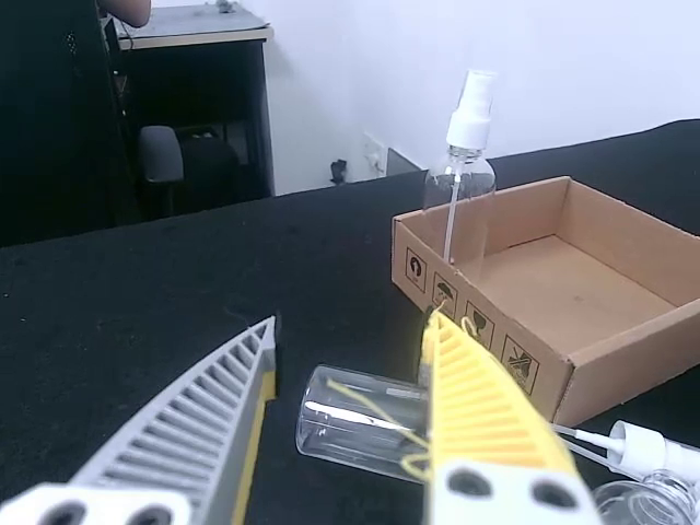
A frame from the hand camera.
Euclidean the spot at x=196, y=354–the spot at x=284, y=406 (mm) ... 73
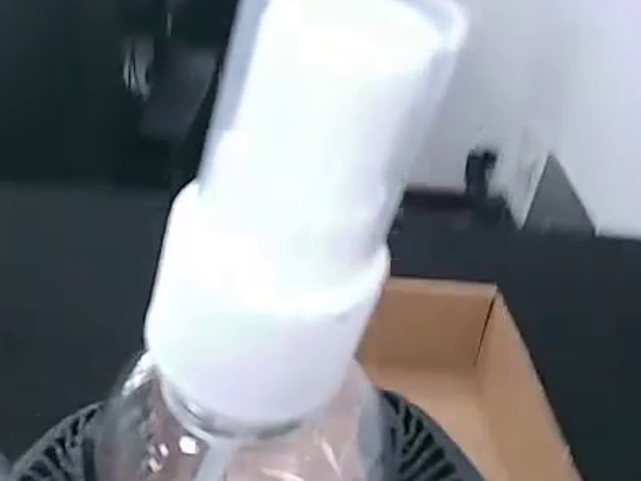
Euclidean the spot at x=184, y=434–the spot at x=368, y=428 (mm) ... 27
